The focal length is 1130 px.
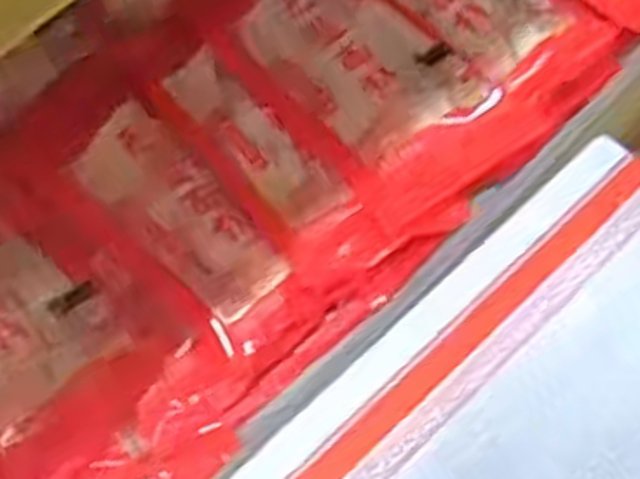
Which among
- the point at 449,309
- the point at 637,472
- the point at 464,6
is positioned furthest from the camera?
the point at 464,6

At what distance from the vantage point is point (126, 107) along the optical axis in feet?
1.621

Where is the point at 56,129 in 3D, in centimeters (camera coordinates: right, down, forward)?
(-11.1, -4.7, 49.2)

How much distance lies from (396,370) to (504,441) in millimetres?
66

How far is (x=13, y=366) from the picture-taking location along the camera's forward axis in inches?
17.33

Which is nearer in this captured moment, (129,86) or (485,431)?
(485,431)

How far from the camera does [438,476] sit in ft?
1.251

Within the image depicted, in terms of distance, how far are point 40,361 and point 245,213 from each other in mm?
97

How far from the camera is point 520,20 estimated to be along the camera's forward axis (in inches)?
19.48

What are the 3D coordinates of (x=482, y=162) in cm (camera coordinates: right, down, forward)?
(6.7, -3.2, 46.3)

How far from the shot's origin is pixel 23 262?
0.462 m

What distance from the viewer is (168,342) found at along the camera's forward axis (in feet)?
1.460

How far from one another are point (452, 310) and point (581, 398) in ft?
0.227

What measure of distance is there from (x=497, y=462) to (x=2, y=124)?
25.9cm

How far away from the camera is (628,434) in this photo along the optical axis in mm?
390

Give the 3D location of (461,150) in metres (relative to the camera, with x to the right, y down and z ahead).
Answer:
(0.059, -0.037, 0.466)

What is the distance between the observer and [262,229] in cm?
45.9

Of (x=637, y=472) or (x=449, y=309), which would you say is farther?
(x=449, y=309)

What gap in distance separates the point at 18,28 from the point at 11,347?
10.87 inches

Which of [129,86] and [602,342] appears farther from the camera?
[129,86]

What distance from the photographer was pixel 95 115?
1.623 ft

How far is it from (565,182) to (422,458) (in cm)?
13.4

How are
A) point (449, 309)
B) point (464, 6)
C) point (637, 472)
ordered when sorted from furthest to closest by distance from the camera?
point (464, 6) > point (449, 309) > point (637, 472)
